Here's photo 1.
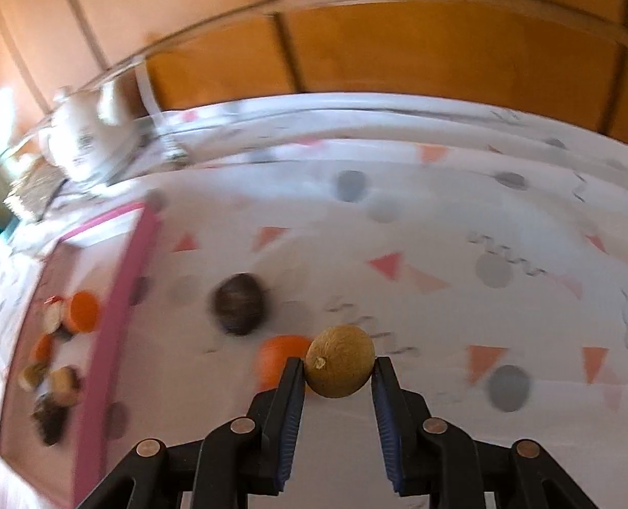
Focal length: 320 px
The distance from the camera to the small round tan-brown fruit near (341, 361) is 105 millimeters.
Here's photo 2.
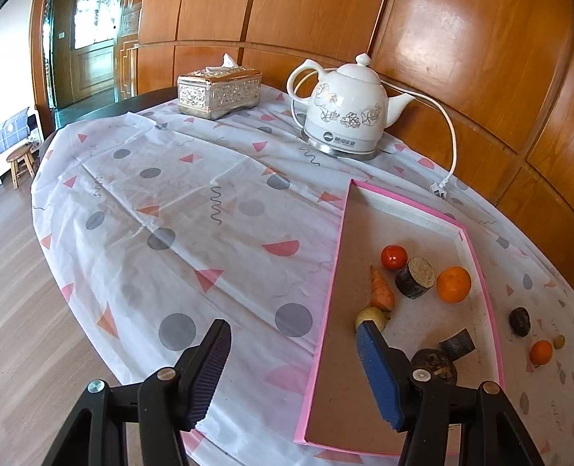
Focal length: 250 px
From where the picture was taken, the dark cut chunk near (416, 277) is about 214 millimeters away.
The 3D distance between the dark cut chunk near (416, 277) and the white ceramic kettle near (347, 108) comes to 295 millimeters.
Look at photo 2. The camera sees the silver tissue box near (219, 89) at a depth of 443 millimeters.
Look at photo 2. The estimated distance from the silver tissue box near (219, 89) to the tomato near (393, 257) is 448 millimeters.
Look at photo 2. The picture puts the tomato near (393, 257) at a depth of 235 millimeters.
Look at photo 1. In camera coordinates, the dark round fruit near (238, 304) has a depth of 202 millimeters.
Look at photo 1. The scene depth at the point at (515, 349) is 159 millimeters.
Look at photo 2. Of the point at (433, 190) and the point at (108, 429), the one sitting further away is the point at (433, 190).
